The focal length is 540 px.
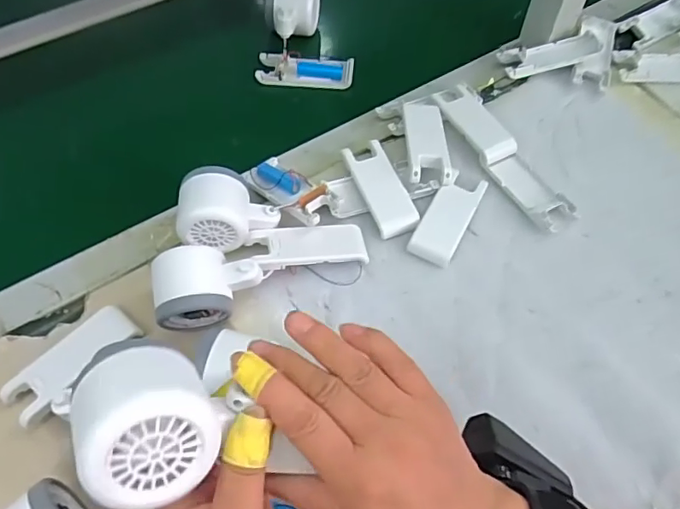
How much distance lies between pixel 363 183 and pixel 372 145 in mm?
44

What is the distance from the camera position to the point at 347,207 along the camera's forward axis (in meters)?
0.501

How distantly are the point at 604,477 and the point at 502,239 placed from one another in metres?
0.202

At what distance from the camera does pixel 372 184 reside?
0.498 meters

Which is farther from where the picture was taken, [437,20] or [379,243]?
[437,20]

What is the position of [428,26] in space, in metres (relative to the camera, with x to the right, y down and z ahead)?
(0.135, -0.350, 0.831)

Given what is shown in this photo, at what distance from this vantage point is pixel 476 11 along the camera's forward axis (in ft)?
2.603

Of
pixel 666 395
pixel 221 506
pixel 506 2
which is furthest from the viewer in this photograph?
pixel 506 2

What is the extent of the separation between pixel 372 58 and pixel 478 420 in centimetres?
69.3

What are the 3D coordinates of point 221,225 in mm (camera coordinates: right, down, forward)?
(-96, -24, 443)

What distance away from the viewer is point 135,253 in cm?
47.9

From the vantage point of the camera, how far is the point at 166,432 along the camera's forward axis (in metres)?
0.229

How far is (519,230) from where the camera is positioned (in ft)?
1.595

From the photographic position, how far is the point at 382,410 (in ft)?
0.860

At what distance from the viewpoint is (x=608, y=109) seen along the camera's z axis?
1.785ft

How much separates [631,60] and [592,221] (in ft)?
0.695

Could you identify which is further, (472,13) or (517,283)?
(472,13)

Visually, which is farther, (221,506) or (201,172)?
(201,172)

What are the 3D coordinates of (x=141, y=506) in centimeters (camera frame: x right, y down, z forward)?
(-8.5, 10.8, 23.2)

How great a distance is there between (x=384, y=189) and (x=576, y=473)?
27.4 cm

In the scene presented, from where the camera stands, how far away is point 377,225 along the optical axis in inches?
19.15

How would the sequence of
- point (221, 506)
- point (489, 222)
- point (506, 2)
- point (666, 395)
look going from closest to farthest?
point (221, 506)
point (666, 395)
point (489, 222)
point (506, 2)

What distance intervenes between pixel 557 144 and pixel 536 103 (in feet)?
0.183
